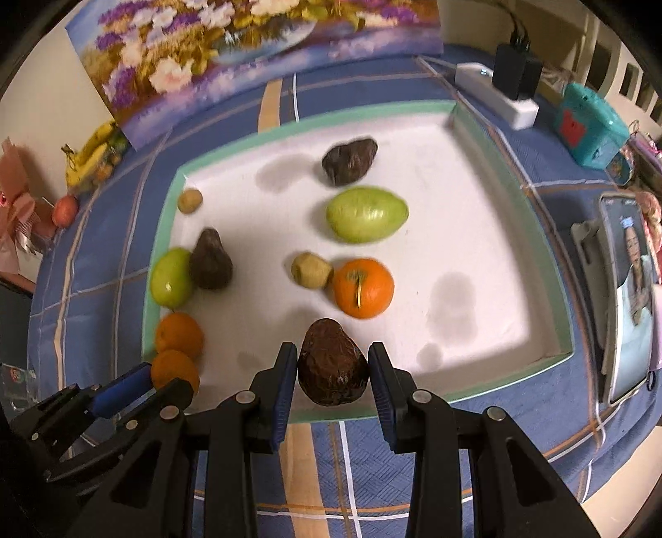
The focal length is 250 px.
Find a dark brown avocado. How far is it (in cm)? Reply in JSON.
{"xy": [332, 365], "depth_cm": 10.8}
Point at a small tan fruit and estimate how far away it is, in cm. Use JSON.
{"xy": [311, 270], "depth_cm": 15.1}
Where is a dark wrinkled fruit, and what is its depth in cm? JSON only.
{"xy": [350, 159], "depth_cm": 16.4}
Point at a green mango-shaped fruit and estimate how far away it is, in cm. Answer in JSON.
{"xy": [368, 214], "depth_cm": 14.4}
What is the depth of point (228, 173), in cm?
22.9
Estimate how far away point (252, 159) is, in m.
0.223
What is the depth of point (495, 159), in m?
0.152
